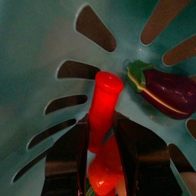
For this image, is the camera closer to the spot at (70, 169) or not, when compared with the spot at (169, 88)? Reply YES or NO. YES
For this image, is the camera closer to the purple toy eggplant seen at (164, 88) or not, when compared with the spot at (66, 167)? Reply YES or NO. NO
For this image, is the camera closer to the spot at (64, 173) or not, when compared with the spot at (148, 67)? Reply YES or NO. YES
Estimate the camera's range to the spot at (143, 157). [millimetres] A rough figure will do. Use a full sentence. The range from the camera to the spot at (143, 157) is 71 millimetres.
What distance separates the spot at (56, 180) from the camera, in millimetres? A rough figure will do. Use a full sentence. The camera sees the spot at (56, 180) at a depth of 69 millimetres.
how far between the spot at (66, 167) and the purple toy eggplant seen at (164, 88)
[millimetres] A rough figure will do. Use a full sentence. The segment joining the spot at (66, 167) and the purple toy eggplant seen at (164, 88) has a length of 106 millimetres.
